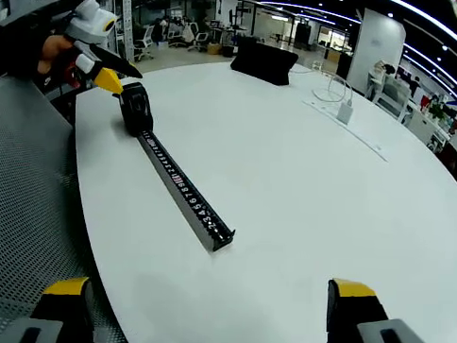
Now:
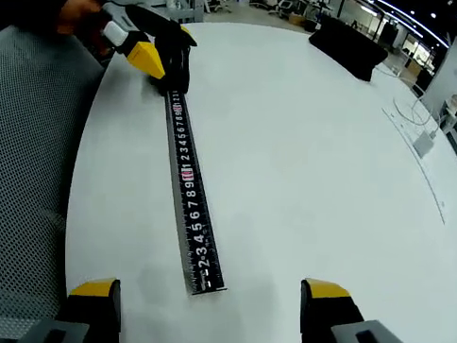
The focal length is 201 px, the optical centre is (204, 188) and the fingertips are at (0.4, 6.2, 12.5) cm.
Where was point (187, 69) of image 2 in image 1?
[148, 111]
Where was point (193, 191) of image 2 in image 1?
[194, 199]
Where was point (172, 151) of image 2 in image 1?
[162, 173]
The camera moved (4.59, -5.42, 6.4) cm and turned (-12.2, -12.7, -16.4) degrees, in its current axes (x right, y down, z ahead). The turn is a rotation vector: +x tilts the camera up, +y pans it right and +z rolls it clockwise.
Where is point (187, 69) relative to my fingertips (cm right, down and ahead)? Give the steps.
Same point in image 1: (148, 111)
Lens distortion: large, but it has little effect on this depth
Corrected for the turn = (148, 111) rotated by (12.2, 12.7, 16.4) degrees = (222, 52)
Disparity in x = 222 − 187 = 35 px
Pixels from centre = 222 − 204 = 18 px
Depth = (focal length × move right − pixels from centre × move ahead) / disparity = (201 × 4.59 − 18 × 6.4) / 35 = (922.59 − 115.2) / 35 = 807.39 / 35 = 23.1 cm
Right of the camera ≈ -2.2 cm
Down from the camera ≈ -15.7 cm
From the fingertips = (right, down, depth) − fingertips = (-2.2, -15.7, 23.1) − (0.4, 6.2, 12.5) = (-2.6, -21.9, 10.6) cm
Is that point where the fingertips would close? no
